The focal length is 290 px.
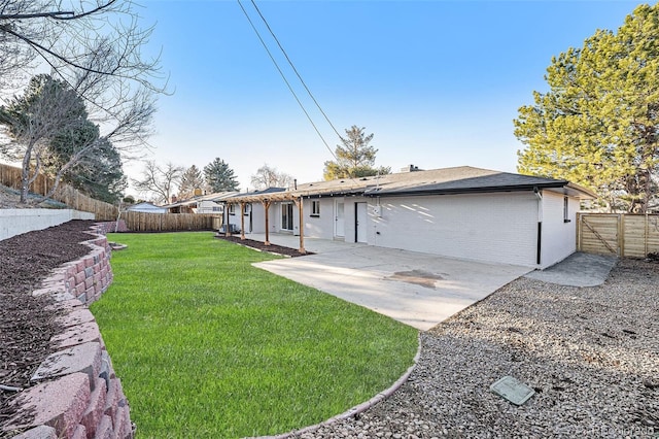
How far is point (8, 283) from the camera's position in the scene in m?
2.87

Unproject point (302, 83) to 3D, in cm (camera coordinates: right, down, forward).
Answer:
(-94, -467, 1014)

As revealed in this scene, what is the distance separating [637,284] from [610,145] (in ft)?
33.2

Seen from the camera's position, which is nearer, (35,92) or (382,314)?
(382,314)

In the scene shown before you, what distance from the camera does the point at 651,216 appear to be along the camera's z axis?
10.1 metres

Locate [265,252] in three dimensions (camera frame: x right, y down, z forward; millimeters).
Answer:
(-2401, 1248, 10969)

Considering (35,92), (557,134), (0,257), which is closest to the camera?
(0,257)

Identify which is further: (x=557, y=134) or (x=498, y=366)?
(x=557, y=134)

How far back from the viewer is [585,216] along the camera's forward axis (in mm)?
11664

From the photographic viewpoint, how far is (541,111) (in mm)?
16422

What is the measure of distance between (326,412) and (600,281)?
8.00 metres

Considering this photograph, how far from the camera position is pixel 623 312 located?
4.90 m

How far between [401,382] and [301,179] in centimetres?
3731

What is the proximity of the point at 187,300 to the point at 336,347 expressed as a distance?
2886 mm

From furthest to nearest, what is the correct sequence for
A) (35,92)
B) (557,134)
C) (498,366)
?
(557,134) > (35,92) > (498,366)

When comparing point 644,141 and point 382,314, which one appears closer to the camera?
point 382,314

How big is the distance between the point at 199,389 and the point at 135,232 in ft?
73.0

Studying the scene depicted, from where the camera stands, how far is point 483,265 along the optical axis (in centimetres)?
872

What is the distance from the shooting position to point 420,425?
2.23 m

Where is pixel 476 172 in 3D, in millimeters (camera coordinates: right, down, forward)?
(5992, -1913, 12008)

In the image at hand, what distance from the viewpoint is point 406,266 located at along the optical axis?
8.37 metres

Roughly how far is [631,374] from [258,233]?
17.6 meters

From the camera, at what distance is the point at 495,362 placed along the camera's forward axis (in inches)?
127
